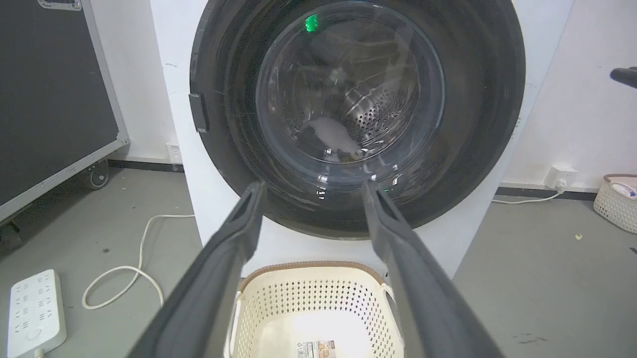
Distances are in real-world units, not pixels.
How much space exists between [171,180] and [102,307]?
62.1cm

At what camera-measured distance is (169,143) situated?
1069mm

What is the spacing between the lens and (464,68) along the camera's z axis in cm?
33.4

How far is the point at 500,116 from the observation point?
0.34m

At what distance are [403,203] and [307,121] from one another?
23.1 centimetres

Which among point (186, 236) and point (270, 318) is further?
point (186, 236)

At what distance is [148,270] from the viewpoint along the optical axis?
2.217 ft

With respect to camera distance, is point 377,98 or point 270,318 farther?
point 270,318

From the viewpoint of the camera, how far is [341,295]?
0.57 meters

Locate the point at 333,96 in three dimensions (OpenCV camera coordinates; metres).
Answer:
(0.030, -0.140, 0.433)

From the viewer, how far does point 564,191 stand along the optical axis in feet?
3.31

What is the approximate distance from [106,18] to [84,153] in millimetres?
517

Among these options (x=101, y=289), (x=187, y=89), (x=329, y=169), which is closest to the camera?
(x=187, y=89)

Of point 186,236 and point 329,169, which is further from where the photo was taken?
point 186,236

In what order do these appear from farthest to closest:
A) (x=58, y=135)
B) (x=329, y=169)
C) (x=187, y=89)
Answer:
(x=58, y=135)
(x=329, y=169)
(x=187, y=89)

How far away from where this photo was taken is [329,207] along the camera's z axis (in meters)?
0.46

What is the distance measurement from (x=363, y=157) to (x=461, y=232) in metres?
0.27

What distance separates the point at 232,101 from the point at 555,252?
3.599ft

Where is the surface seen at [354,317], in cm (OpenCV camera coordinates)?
(8.8, 33.9, 56.8)

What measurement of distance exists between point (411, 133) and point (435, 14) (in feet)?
0.62

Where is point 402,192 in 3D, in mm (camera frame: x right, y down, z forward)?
(153, 33, 431)

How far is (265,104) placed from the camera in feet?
1.40

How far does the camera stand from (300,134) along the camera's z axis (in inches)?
18.42
